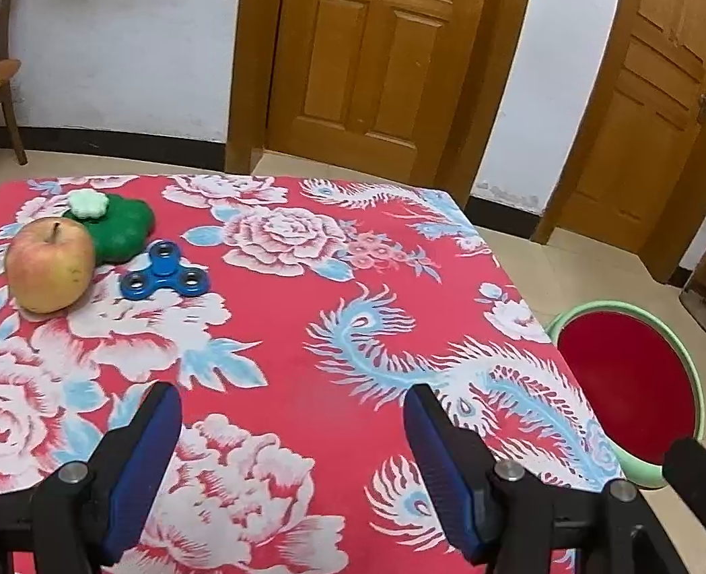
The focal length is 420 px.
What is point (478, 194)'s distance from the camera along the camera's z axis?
1599mm

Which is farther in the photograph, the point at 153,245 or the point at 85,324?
the point at 153,245

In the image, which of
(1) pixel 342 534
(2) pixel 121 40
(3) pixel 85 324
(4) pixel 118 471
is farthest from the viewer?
(2) pixel 121 40

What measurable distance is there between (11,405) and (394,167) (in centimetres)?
174.6

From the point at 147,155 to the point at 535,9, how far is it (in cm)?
163.1

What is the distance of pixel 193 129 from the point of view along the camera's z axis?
1.472 m

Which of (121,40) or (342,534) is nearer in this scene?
(342,534)

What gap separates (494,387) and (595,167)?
1843mm

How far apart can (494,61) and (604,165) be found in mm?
836

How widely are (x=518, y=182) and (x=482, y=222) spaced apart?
0.232 meters

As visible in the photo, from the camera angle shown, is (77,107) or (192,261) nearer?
(192,261)

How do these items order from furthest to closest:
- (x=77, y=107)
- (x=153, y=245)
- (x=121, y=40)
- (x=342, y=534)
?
(x=77, y=107), (x=121, y=40), (x=153, y=245), (x=342, y=534)

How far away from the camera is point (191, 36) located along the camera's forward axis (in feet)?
3.999

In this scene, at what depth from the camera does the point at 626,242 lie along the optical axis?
75.19 inches

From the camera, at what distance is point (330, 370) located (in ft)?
0.919

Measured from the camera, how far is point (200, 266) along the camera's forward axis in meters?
0.333

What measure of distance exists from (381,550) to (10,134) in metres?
1.968

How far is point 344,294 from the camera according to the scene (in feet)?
1.122

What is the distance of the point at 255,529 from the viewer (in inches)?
7.42

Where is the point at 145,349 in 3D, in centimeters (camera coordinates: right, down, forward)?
(-14.1, 4.4, 25.6)

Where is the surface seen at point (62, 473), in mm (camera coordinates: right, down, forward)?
(-58, 39, 63)

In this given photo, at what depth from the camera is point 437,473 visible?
9.2cm

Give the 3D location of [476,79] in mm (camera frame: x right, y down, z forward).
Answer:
(487, -767, 1375)
